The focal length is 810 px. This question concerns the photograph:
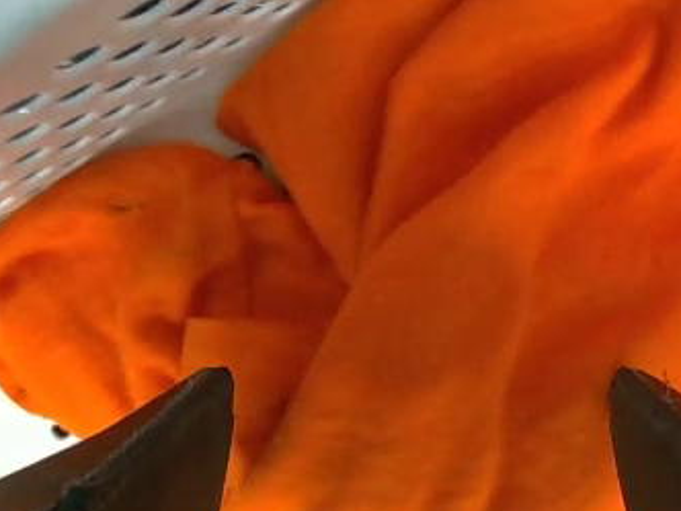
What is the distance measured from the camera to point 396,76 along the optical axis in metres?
0.148

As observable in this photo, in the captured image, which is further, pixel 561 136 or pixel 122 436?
pixel 561 136

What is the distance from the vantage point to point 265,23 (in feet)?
0.475

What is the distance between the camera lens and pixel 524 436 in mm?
145

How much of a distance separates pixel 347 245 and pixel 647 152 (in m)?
0.060

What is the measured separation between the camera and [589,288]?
0.144 meters

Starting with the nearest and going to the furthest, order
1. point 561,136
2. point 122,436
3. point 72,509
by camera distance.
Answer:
point 72,509, point 122,436, point 561,136

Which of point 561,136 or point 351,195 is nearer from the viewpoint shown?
point 561,136

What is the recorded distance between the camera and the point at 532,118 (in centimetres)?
14.0

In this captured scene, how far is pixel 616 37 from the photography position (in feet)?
0.453

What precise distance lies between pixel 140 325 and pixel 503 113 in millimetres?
85

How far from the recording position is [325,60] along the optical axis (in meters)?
0.154

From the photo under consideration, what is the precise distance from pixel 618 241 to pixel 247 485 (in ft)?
0.278

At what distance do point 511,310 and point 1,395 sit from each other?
0.135 metres

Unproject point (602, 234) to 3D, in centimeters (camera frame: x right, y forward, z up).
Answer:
(4.8, 14.3, 0.4)

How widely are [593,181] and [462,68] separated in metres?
0.031

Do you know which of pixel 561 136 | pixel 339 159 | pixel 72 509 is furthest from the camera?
pixel 339 159

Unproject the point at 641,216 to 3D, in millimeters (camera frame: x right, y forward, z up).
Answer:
(55, 143, 7)

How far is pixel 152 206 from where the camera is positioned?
16.7cm

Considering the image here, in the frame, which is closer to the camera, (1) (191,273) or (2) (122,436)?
(2) (122,436)

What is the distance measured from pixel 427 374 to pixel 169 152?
0.228 feet

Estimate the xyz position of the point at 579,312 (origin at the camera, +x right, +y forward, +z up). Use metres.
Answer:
(0.044, 0.145, -0.011)

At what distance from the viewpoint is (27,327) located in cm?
17.9
